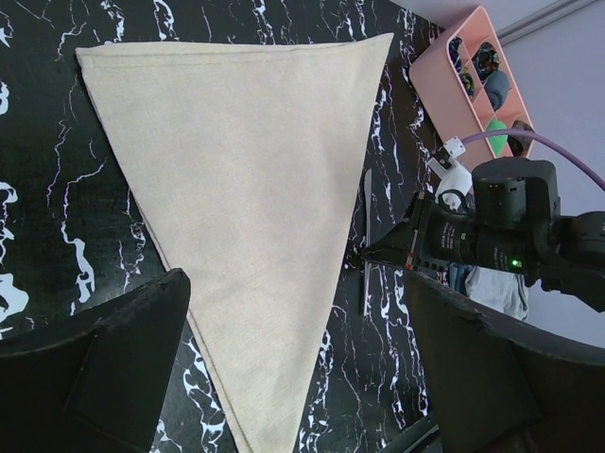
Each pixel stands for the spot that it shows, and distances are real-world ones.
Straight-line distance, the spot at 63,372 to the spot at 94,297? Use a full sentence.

A straight line from the spot at 63,372 to the spot at 94,297 would be 271 millimeters long.

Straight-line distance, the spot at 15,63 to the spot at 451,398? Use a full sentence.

A straight line from the spot at 15,63 to the spot at 451,398 would be 374 millimeters long.

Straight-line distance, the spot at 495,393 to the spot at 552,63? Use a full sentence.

A straight line from the spot at 495,393 to the spot at 552,63 would be 924 millimeters long.

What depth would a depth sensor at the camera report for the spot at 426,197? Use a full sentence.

From the lens, the spot at 426,197 is about 435 millimeters away.

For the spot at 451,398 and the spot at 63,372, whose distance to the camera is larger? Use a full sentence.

Between the spot at 63,372 and the spot at 451,398, the one that lies farther from the camera is the spot at 451,398.

